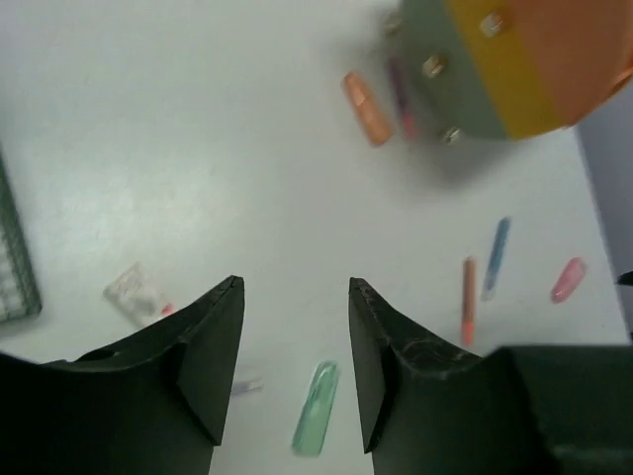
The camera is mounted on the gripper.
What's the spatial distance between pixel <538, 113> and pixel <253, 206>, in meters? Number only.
0.29

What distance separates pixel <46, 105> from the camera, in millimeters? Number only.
312

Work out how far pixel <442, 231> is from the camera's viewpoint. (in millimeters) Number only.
476

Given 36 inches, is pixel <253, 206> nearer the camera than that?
Yes

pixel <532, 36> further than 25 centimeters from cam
Yes

